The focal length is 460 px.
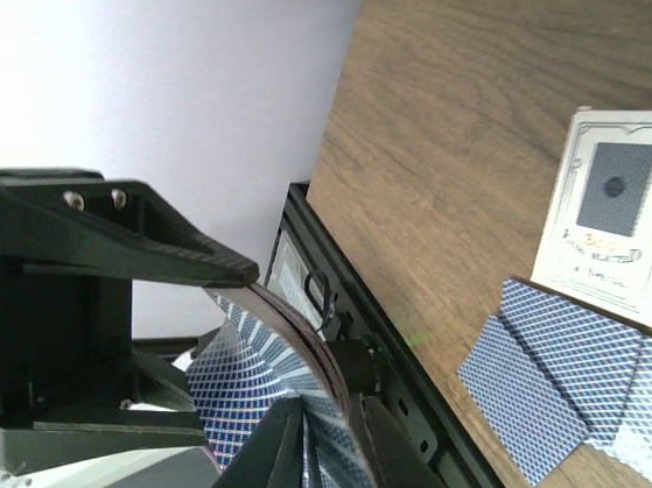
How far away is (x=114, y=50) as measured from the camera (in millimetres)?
469

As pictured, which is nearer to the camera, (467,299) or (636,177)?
(636,177)

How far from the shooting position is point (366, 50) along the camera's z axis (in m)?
0.457

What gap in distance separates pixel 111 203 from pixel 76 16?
1.253ft

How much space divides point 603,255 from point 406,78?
0.241 meters

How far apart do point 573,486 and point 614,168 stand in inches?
6.57

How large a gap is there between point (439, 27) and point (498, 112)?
104 mm

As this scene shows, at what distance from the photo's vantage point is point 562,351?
24.7cm

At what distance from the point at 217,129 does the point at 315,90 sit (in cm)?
13.0

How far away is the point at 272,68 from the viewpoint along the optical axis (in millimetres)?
535

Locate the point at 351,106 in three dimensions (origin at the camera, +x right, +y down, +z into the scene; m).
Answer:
(0.027, -0.143, 0.480)

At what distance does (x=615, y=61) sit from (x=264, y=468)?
260 mm

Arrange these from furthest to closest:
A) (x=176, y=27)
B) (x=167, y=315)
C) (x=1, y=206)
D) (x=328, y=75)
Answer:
(x=167, y=315) > (x=328, y=75) > (x=176, y=27) > (x=1, y=206)

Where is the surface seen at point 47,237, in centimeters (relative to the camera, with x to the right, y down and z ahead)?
(-8.6, -0.2, 13.9)

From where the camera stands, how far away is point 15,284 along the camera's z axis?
14.6cm

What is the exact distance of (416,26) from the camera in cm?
38.3

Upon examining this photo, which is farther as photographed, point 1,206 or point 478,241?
point 478,241

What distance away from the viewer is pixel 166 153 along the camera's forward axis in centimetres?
54.6

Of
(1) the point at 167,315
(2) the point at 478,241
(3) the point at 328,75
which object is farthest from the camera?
(1) the point at 167,315

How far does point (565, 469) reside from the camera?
243 mm

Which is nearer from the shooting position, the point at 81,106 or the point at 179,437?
the point at 179,437

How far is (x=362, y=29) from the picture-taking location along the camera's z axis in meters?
0.466

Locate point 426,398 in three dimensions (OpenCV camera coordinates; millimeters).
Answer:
(78, 120, 350)
